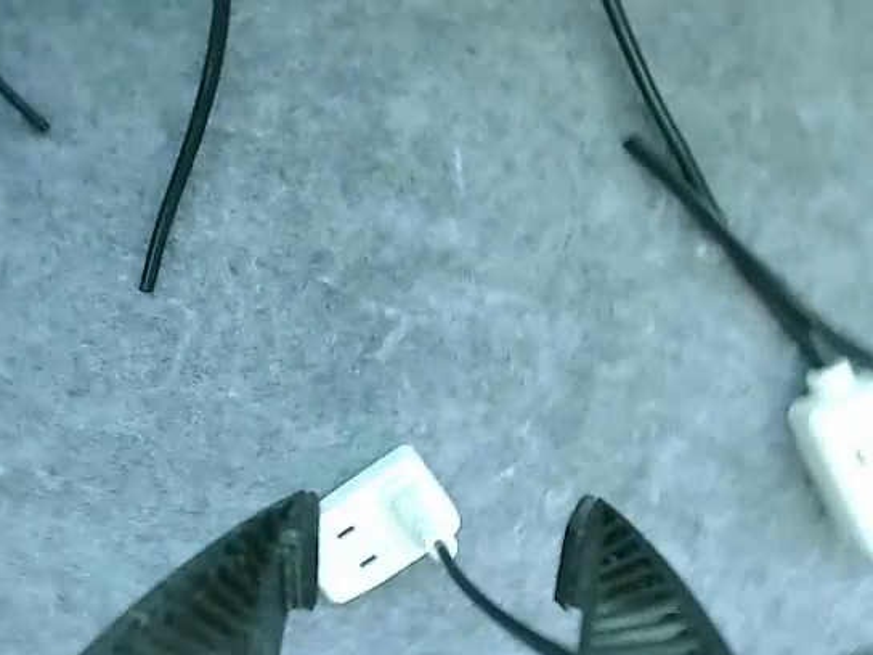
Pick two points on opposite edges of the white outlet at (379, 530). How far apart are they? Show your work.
True size ≈ 3.3 cm
Edge pixels: (354, 475), (398, 572)
Size in the image = √((398 − 354)² + (572 − 475)²) = 107 px
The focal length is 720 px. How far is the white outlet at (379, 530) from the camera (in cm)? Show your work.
Distance from the camera = focal length × true size / size in the image = 720 × 3.3 / 107 = 22.2 cm
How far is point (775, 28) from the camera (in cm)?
20.1
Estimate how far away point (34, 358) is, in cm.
23.7
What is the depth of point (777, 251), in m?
0.214
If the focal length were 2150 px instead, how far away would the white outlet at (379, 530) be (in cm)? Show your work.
Distance from the camera = focal length × true size / size in the image = 2150 × 3.3 / 107 = 66.3 cm
